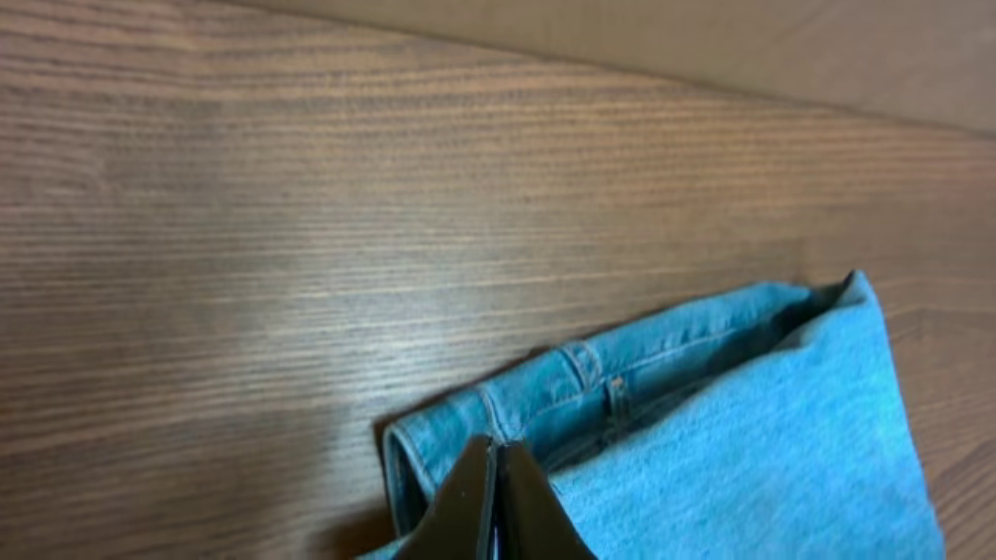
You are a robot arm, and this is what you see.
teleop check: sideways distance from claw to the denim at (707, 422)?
right 9 centimeters
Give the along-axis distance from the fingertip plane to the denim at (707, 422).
11 centimeters
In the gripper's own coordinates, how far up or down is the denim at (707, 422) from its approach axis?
down 9 centimeters
